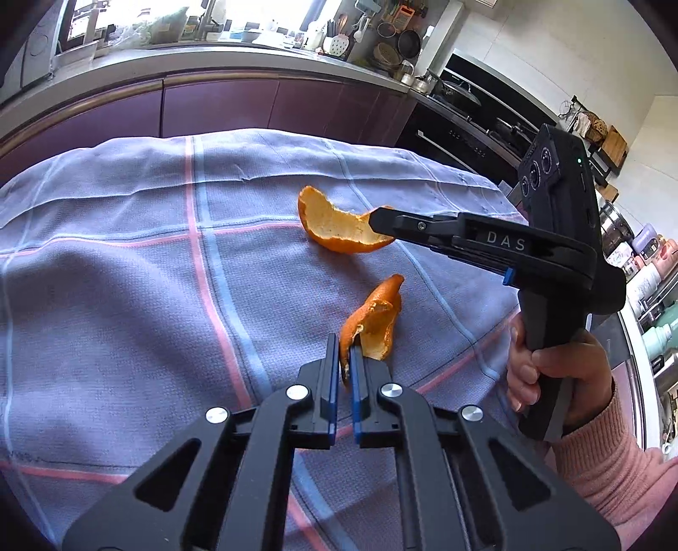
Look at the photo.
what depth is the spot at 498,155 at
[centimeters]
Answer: 121.5 centimeters
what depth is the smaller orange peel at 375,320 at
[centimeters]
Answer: 14.4 centimeters
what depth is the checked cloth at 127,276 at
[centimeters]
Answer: 11.3 centimeters
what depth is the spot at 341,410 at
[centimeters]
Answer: 12.6 centimeters
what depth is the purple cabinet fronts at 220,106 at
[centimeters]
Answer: 47.8 centimeters
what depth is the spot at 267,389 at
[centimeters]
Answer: 11.7 centimeters
